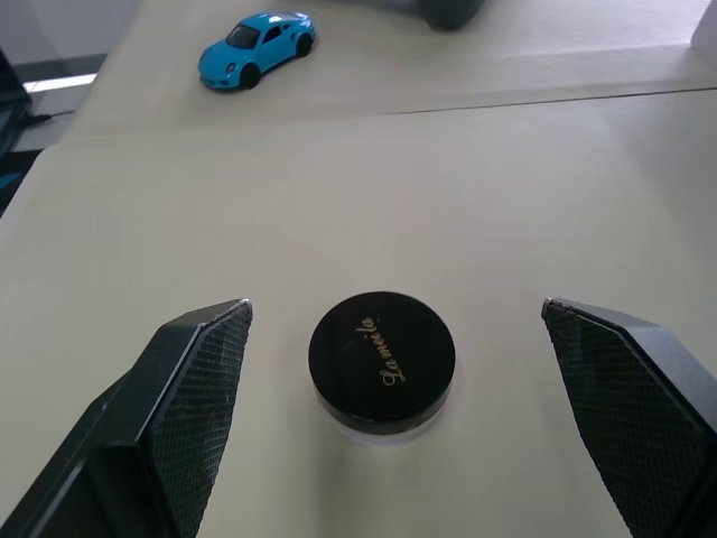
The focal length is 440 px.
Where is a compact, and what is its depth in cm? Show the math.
Location: (382, 352)
Opposite edges: (309, 363), (454, 363)
Size in the image = 454 − 309 = 145 px
Physical size ≈ 4.9 cm
Depth = focal length × physical size / size in the image = 440 × 4.9 / 145 = 14.9 cm
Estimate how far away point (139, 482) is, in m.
0.058
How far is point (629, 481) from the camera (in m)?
0.071
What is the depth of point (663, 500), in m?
0.063
